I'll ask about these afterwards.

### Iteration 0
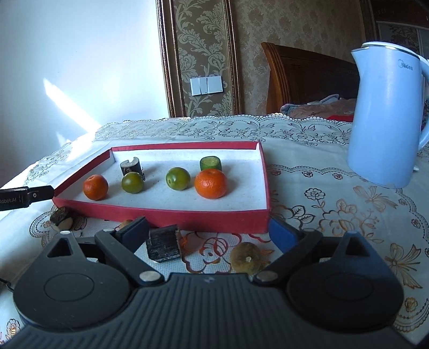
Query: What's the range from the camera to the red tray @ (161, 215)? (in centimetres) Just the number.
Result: 20.3

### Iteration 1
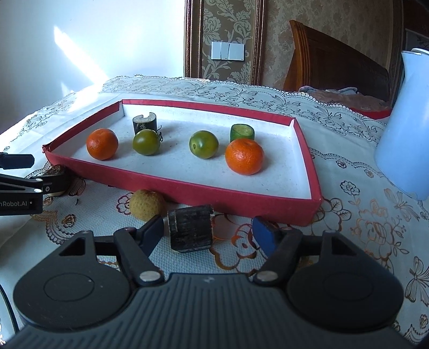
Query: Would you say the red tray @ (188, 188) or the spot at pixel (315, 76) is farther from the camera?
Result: spot at pixel (315, 76)
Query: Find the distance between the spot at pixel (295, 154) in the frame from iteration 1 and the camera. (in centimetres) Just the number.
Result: 24.8
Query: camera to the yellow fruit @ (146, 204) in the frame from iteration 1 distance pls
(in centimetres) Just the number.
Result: 15.5
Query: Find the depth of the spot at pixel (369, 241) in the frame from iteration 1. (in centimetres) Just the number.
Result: 14.0
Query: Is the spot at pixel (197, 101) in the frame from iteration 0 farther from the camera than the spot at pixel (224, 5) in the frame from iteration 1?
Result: Yep
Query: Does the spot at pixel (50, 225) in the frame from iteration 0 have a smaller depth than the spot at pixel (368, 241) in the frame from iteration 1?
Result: Nope
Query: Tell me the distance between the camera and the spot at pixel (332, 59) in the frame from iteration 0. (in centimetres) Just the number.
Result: 128.5
